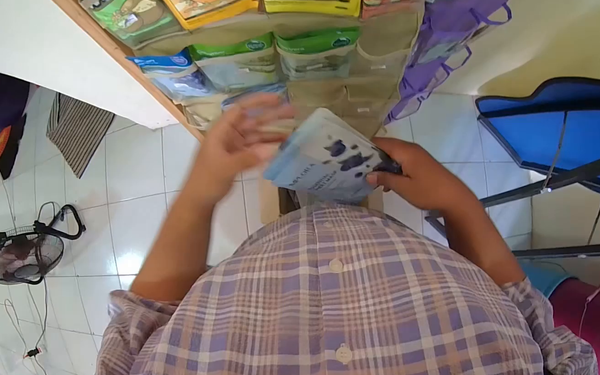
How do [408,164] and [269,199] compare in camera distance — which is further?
[269,199]

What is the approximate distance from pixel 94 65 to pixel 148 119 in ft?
1.006

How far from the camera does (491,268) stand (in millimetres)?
278

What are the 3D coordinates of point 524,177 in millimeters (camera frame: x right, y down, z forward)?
(952, -85, 915)

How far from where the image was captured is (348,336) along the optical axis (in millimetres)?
173

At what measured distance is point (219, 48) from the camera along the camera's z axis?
1.023 feet

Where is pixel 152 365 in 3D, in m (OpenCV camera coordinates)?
(-0.097, 0.112, 0.136)

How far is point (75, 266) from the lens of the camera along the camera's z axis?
96.9 cm

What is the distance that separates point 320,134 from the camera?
28.4cm

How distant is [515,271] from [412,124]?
76.2cm

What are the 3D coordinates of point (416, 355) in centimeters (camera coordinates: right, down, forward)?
(8.0, 11.0, 15.2)

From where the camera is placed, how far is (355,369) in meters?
0.151

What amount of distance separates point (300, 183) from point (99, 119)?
1.137 m

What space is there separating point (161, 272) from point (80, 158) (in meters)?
1.113

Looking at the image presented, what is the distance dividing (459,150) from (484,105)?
0.211 m

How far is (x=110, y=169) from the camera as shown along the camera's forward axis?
3.183 ft

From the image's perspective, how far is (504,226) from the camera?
0.870 metres

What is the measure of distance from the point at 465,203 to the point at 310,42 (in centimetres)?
25.8

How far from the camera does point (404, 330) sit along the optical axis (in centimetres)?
16.8
